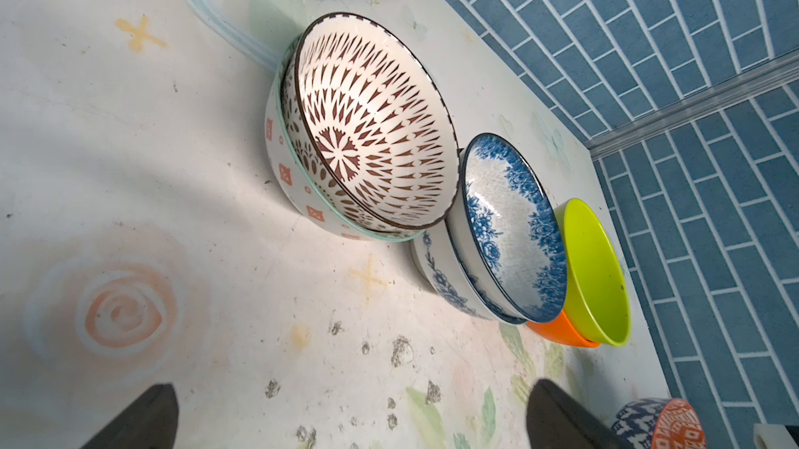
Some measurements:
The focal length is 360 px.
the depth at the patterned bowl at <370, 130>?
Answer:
around 0.246 m
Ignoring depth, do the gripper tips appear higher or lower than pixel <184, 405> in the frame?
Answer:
higher
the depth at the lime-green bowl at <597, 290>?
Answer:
around 0.328 m
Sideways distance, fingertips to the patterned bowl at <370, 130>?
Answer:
right by 0.014 m
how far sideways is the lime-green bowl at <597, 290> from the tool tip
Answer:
right by 0.224 m
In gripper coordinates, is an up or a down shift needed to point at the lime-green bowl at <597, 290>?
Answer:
down
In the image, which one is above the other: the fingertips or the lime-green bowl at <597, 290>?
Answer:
the lime-green bowl at <597, 290>
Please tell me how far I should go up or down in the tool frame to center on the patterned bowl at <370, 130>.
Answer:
up by 0.005 m
